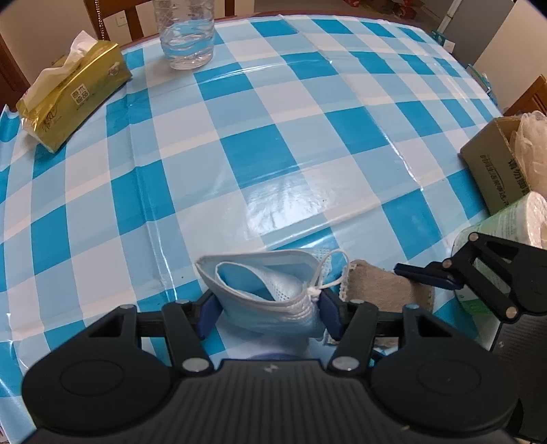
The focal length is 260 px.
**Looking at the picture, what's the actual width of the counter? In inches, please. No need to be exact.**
2

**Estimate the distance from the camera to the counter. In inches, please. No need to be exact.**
9

